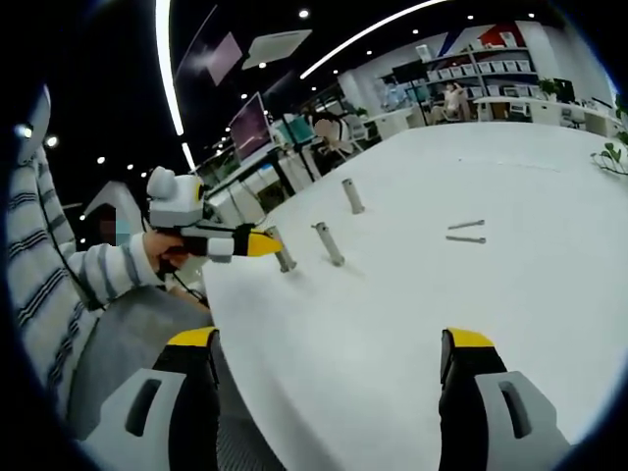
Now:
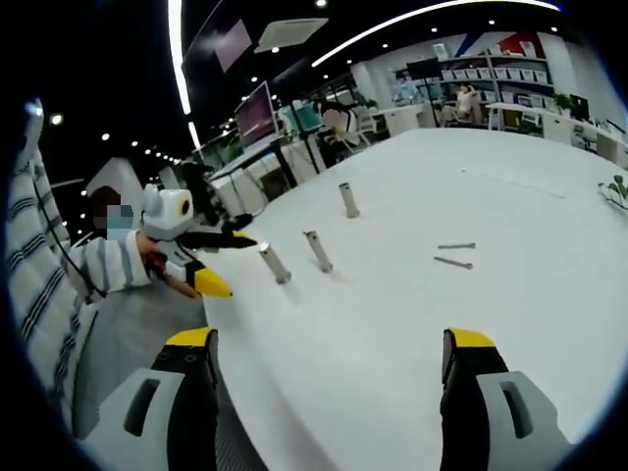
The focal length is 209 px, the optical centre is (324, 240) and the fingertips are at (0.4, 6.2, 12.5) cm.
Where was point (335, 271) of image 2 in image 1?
[346, 264]
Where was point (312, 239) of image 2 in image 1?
[322, 231]
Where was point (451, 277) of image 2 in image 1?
[462, 256]
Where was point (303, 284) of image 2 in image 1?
[314, 278]
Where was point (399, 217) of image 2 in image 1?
[405, 206]
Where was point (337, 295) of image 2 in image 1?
[347, 288]
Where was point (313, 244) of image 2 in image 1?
[323, 236]
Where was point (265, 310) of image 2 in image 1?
[276, 307]
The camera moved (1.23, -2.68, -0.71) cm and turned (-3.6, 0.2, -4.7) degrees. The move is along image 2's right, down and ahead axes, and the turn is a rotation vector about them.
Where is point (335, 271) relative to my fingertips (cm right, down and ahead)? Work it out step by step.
Match in image 1: (346, 264)
Lens distortion: small
Corrected for the turn = (346, 264) rotated by (3.6, -0.2, 4.7) degrees = (344, 252)
Disparity in y = 252 - 271 = -19 px
Pixels from centre = 252 - 240 = 12 px
Depth = (focal length * move down - pixels from centre * move ahead) / disparity = (209 * (-2.68) - 12 * (-0.71)) / (-19) = (-560.12 - (-8.52)) / (-19) = -551.6 / (-19) = 29.0 cm
Right of the camera = (x - centre x) * depth / focal length = (335 - 324) * 29.0 / 209 = 1.5 cm
Down from the camera = (y - centre y) * depth / focal length = (271 - 240) * 29.0 / 209 = 4.3 cm
From the fingertips = (right, down, depth) - fingertips = (1.5, 4.3, 29.0) - (0.4, 6.2, 12.5) = (1.1, -1.9, 16.5) cm
Between the fingers? no
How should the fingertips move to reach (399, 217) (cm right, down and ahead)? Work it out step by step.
Match in image 1: (405, 206)
Lens distortion: small
Corrected for the turn = (405, 206) rotated by (3.6, -0.2, 4.7) degrees = (408, 199)
Disparity in y = 199 - 217 = -18 px
Pixels from centre = 199 - 240 = -41 px
Depth = (focal length * move down - pixels from centre * move ahead) / disparity = (209 * (-2.68) - (-41) * (-0.71)) / (-18) = (-560.12 - 29.11) / (-18) = -589.23 / (-18) = 32.7 cm
Right of the camera: about 12.4 cm
Down from the camera: about -3.8 cm
From the fingertips = (right, down, depth) - fingertips = (12.4, -3.8, 32.7) - (0.4, 6.2, 12.5) = (12.0, -10.0, 20.2) cm
Between the fingers? no
